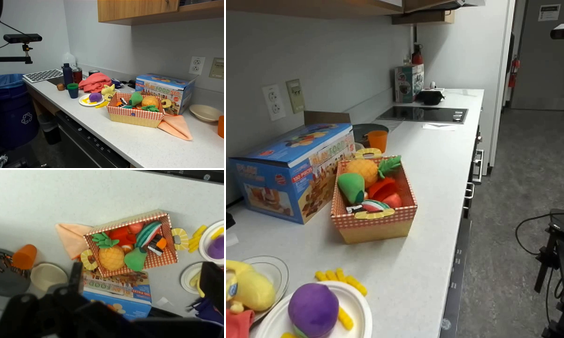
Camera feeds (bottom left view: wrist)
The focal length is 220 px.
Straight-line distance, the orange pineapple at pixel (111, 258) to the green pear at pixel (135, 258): 7.9 centimeters.
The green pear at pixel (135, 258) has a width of 6.7 centimeters.
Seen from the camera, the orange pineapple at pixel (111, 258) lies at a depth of 71.2 centimeters.
